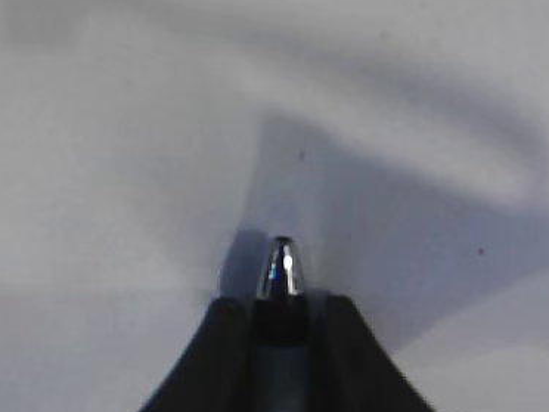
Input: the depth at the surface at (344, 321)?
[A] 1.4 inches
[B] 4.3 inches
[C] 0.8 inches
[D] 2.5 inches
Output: B
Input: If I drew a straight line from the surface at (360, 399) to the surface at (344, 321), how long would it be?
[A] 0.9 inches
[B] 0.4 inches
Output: A
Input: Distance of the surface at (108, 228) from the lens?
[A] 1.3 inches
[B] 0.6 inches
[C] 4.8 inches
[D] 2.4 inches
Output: C
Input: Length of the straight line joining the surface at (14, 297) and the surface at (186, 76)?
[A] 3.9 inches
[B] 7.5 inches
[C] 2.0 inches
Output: C
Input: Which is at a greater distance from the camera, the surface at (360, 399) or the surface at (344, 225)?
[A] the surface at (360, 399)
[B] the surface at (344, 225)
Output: B
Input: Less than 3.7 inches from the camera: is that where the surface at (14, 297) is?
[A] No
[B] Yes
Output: A
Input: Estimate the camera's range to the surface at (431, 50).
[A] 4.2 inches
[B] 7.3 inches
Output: A
